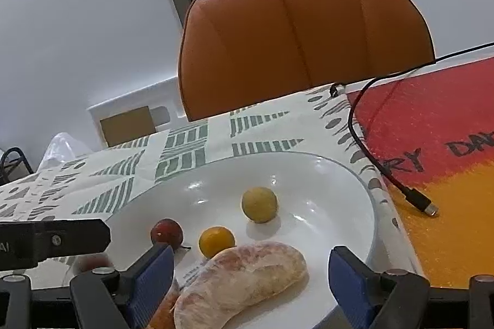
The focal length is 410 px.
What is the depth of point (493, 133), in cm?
33.0
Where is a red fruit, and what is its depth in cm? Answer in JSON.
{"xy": [168, 231], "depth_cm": 29.9}
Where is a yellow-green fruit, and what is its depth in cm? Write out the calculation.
Position in the image: (259, 201)
Edge pixels: (241, 205), (277, 205)
Size in pixels = 277 - 241 = 36 px
Real size ≈ 2.6 cm
Distance from the camera = focal length · real size / size in pixels = 410 · 2.6 / 36 = 29.6 cm
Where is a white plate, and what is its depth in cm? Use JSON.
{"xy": [327, 209], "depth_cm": 27.2}
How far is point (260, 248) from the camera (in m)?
0.254
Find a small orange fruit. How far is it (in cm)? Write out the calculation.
Position in the image: (216, 238)
Edge pixels: (199, 248), (231, 232)
Size in pixels = √((231 - 199)² + (248 - 232)²) = 36 px
Real size ≈ 2.5 cm
Distance from the camera = focal length · real size / size in pixels = 410 · 2.5 / 36 = 28.5 cm
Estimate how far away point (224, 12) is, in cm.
76.0
